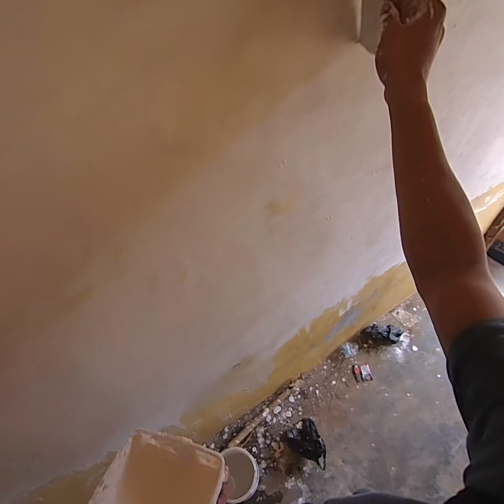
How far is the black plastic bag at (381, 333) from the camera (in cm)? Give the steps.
Endpoints: (359, 333), (401, 336)
Real span: about 23.0 cm
Span in pixels = sqrt((401 - 359)^2 + (336 - 333)^2) = 42 px
Focal length: about 290 px
Depth = focal length * real span / span in pixels = 290 * 23.0 / 42 = 158.8 cm
